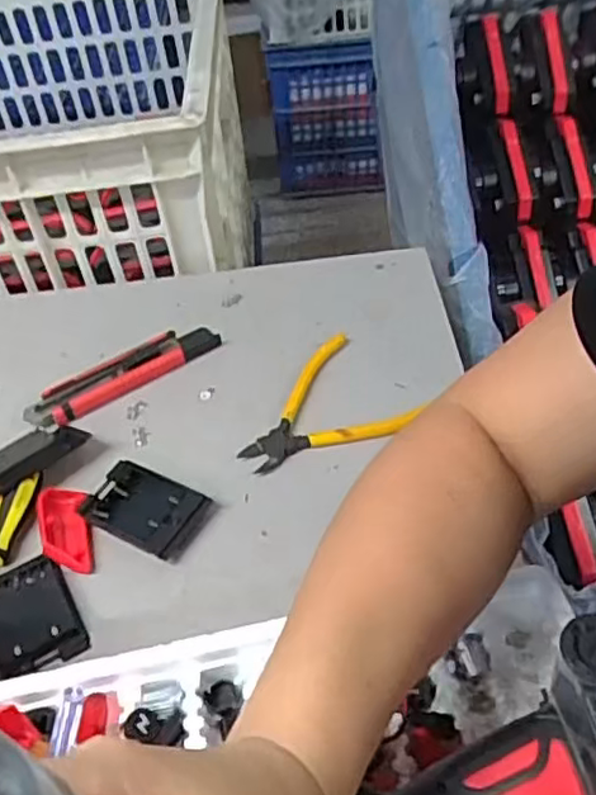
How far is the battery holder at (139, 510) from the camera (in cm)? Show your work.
Endpoints: (99, 488), (195, 535)
Physical size: about 7.4 cm
Apparent size = sqrt((195 - 99)^2 + (535 - 488)^2) = 107 px
Focal length: about 750 px
Depth = focal length * physical size / apparent size = 750 * 7.4 / 107 = 51.9 cm
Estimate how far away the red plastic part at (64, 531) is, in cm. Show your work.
Endpoints: (62, 488), (70, 571)
Physical size: about 5.6 cm
Apparent size = sqrt((70 - 62)^2 + (571 - 488)^2) = 83 px
Depth = focal length * physical size / apparent size = 750 * 5.6 / 83 = 50.6 cm
